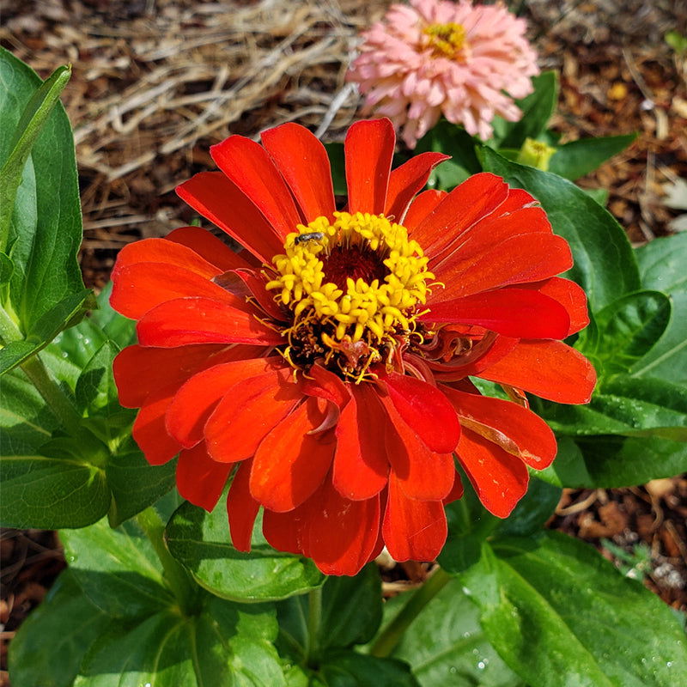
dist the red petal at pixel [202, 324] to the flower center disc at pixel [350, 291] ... 1.1 inches
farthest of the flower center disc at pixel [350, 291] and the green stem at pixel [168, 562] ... the green stem
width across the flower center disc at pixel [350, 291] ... 1.1 inches
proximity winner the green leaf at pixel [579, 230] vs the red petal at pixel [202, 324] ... the red petal
